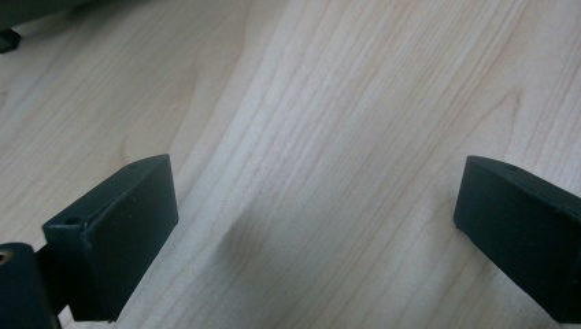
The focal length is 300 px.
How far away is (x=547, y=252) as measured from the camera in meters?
0.064

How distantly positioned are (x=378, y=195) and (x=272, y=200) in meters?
0.041

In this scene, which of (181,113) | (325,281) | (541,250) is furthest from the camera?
(181,113)

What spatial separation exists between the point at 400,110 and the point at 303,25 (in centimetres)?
6.2

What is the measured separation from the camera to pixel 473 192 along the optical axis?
8.3 cm

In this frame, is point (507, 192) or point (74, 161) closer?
point (507, 192)

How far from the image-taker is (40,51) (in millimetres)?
170

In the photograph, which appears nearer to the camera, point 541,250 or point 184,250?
point 541,250

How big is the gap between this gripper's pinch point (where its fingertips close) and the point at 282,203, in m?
0.019

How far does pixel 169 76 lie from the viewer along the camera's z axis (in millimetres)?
146

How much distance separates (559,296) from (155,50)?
179 millimetres

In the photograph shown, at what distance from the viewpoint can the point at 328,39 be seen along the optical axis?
136 millimetres

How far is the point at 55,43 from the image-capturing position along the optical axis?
17.0cm

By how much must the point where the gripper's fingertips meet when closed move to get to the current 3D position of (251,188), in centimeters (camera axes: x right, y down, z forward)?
(-2.6, 0.8, 0.8)

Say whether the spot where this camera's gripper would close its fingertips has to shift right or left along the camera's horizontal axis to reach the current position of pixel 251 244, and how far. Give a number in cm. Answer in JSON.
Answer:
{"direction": "left", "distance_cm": 2.5}

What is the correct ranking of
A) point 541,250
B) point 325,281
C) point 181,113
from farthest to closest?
point 181,113, point 325,281, point 541,250

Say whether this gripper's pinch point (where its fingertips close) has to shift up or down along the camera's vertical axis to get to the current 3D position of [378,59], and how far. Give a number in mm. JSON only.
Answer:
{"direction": "up", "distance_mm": 48}

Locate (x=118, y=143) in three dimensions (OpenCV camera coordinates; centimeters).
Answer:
(-8.0, -1.0, 13.8)

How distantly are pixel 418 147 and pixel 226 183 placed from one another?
0.077 m

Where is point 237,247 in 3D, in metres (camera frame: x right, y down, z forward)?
(-0.020, 0.031, 0.113)

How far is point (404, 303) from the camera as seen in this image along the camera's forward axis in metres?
0.099

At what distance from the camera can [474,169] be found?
0.082m

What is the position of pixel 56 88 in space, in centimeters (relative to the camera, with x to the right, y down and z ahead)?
(-12.5, -4.1, 15.8)

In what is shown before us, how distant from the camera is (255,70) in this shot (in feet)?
0.452

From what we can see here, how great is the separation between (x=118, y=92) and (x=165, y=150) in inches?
1.81

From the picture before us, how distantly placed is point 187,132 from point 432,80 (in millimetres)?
107

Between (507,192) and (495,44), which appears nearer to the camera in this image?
(507,192)
